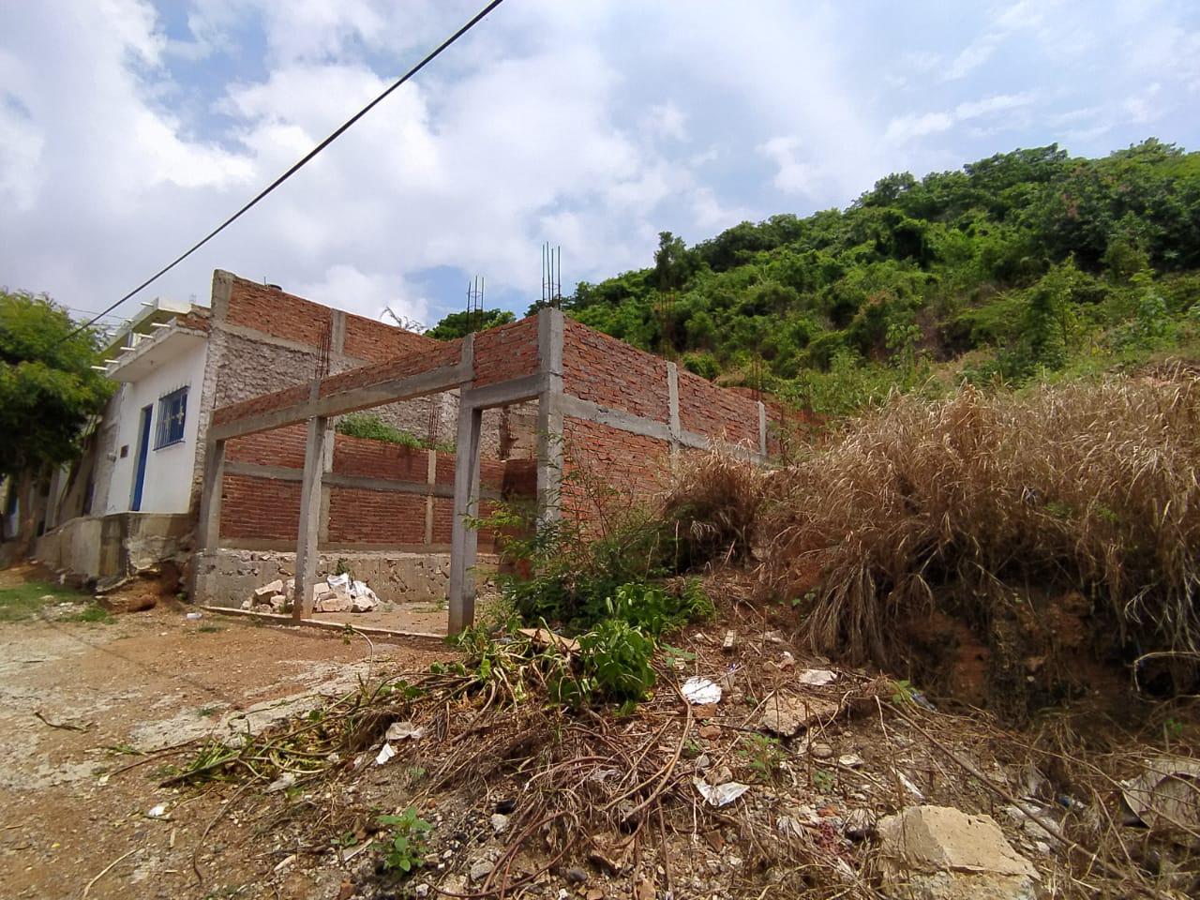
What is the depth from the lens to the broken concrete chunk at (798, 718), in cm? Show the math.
Edge pixels: (764, 703), (835, 715)
Physical size parallel to the image plane ~ 34.1 cm
Apparent size = sqrt((835 - 764)**2 + (715 - 703)**2) = 72 px
Focal length ~ 680 px
Distance = focal length * physical size / apparent size = 680 * 34.1 / 72 = 322.1 cm
